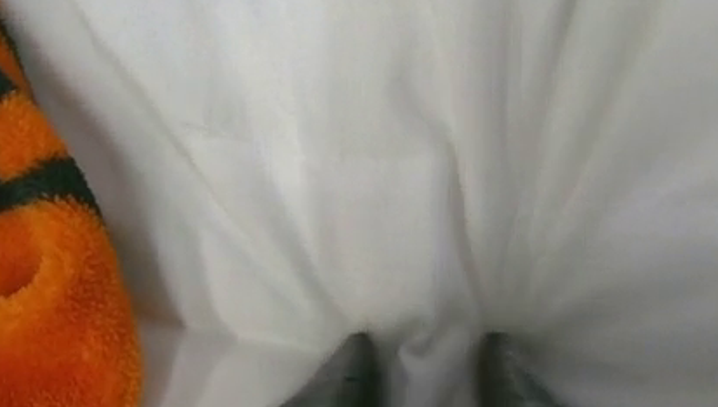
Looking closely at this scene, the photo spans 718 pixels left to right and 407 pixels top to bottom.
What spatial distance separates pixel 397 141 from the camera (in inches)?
5.40

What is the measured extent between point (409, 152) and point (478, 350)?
0.038 meters

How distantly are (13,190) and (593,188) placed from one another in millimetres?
116

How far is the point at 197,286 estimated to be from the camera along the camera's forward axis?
0.160m

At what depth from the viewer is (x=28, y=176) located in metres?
0.162

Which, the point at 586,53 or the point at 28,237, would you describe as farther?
the point at 28,237

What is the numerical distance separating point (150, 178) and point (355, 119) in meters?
0.046

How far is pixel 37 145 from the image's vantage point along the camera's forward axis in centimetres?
16.4

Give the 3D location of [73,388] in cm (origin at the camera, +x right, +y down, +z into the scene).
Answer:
(-5.6, 3.7, 15.4)

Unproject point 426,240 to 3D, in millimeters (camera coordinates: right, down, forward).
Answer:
(13, 7, 135)

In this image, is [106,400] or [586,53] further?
[106,400]

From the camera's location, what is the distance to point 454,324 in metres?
0.135

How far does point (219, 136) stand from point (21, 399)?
0.064 m

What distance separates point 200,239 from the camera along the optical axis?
6.18 inches

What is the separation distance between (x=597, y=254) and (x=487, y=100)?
1.28 inches

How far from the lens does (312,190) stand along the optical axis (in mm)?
145

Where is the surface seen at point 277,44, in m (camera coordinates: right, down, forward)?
(-0.015, -0.029, 0.145)

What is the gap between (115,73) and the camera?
158 millimetres

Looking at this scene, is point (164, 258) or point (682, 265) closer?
point (682, 265)

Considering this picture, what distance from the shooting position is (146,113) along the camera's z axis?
157 millimetres

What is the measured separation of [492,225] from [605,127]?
0.084ft
